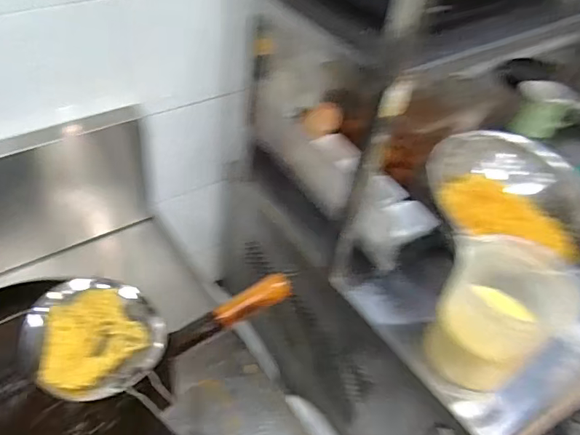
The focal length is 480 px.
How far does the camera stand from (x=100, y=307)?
64.4 centimetres

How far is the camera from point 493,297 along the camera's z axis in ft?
2.461

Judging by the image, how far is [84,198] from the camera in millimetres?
1399

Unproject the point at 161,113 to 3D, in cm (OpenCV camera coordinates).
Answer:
(-27.2, -21.9, 99.0)

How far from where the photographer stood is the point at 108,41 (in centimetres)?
89.7

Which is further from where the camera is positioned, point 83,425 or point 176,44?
point 176,44

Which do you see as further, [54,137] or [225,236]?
[225,236]

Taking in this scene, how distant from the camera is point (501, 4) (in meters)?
0.981

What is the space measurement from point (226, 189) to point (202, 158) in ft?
0.391

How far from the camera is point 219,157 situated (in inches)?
44.01

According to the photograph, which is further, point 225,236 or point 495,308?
point 225,236

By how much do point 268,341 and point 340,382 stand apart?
223mm

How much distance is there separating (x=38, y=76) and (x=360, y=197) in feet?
2.100

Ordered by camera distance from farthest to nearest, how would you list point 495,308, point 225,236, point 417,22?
point 225,236, point 495,308, point 417,22

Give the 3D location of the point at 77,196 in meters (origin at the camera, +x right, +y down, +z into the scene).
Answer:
(-0.638, -0.065, 1.380)

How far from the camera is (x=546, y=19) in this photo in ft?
3.250

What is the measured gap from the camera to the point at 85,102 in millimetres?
939

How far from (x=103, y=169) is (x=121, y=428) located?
947mm

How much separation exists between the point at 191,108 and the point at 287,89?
21.5 centimetres

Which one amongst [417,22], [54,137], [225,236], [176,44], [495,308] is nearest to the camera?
[417,22]

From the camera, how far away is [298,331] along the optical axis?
116.0cm

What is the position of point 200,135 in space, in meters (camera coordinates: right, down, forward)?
(-0.202, -0.183, 1.061)

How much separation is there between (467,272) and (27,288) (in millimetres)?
677
